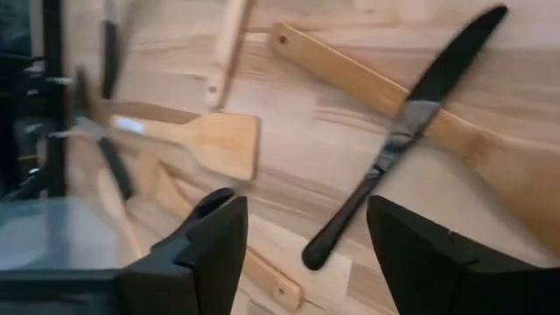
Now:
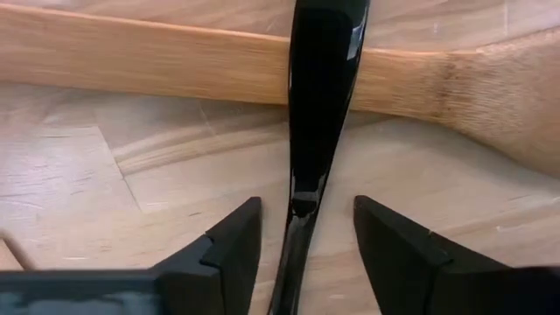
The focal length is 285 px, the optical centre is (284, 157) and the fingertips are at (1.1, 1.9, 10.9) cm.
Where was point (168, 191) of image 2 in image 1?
[327, 134]
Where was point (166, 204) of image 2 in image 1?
[323, 139]
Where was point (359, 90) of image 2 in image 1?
[430, 127]
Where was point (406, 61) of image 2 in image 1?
[461, 124]
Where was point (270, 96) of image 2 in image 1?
[389, 113]
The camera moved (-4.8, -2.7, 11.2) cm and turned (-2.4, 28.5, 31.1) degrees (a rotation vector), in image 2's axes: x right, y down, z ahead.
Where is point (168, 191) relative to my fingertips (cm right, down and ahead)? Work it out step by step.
Match in image 1: (327, 134)
Lens distortion: small
Without the rotation = (327, 134) rotated by (2.4, -28.5, -31.1) degrees = (164, 140)
Disparity in y = 140 - 191 = -51 px
Pixels from centre = 140 - 157 = -17 px
Depth = (focal length * move down - pixels from centre * move ahead) / disparity = (285 * (-2.7) - (-17) * 11.2) / (-51) = (-769.5 - (-190.4)) / (-51) = -579.1 / (-51) = 11.4 cm
Right of the camera = (x - centre x) * depth / focal length = (168 - 284) * 11.4 / 285 = -4.6 cm
Down from the camera = (y - centre y) * depth / focal length = (191 - 157) * 11.4 / 285 = 1.4 cm
From the fingertips = (right, down, depth) - fingertips = (-4.6, 1.4, 11.4) - (1.1, 1.9, 10.9) = (-5.7, -0.5, 0.5) cm
Between the fingers? no
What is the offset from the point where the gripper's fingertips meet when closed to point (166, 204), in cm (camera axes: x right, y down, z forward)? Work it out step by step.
Match in image 1: (323, 139)
Lens distortion: small
Without the rotation = (323, 139) rotated by (2.4, -28.5, -31.1) degrees = (163, 147)
Disparity in y = 147 - 204 = -57 px
Pixels from centre = 147 - 157 = -10 px
Depth = (focal length * move down - pixels from centre * move ahead) / disparity = (285 * (-2.7) - (-10) * 11.2) / (-57) = (-769.5 - (-112)) / (-57) = -657.5 / (-57) = 11.5 cm
Right of the camera = (x - centre x) * depth / focal length = (166 - 284) * 11.5 / 285 = -4.8 cm
Down from the camera = (y - centre y) * depth / focal length = (204 - 157) * 11.5 / 285 = 1.9 cm
From the fingertips = (right, down, depth) - fingertips = (-4.8, 1.9, 11.5) - (1.1, 1.9, 10.9) = (-5.9, 0.0, 0.6) cm
Between the fingers? no
